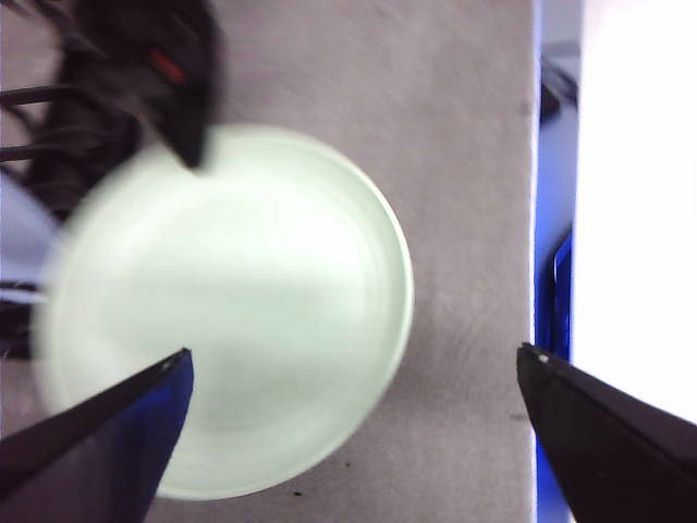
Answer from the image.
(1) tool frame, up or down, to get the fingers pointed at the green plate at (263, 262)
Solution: down
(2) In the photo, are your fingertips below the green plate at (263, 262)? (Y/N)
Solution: Y
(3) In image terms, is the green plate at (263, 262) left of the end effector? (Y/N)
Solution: Y
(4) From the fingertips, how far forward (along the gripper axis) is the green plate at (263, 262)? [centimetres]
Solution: 18.2 cm
